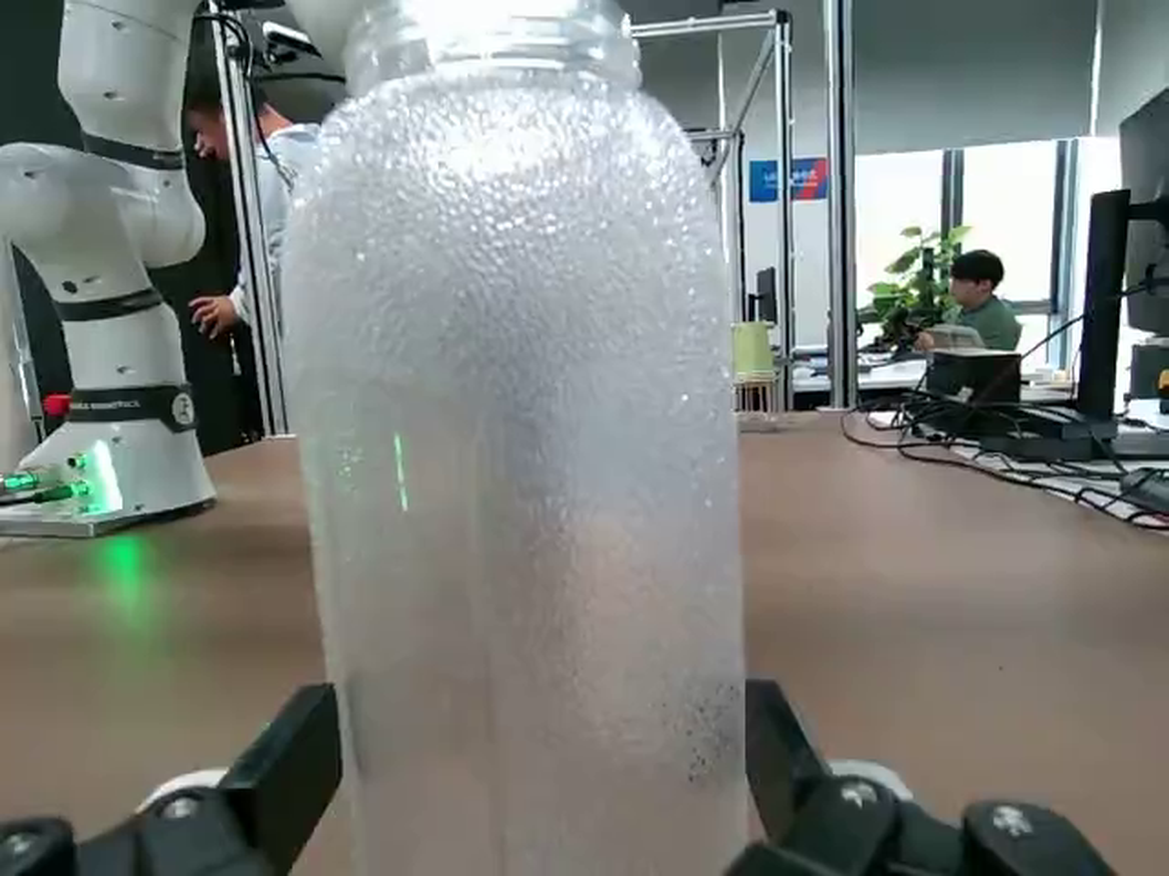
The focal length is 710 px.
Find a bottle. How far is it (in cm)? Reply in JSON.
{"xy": [508, 291], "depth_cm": 11.2}
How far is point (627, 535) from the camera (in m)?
0.121
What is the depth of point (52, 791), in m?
0.304
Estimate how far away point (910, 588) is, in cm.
47.8
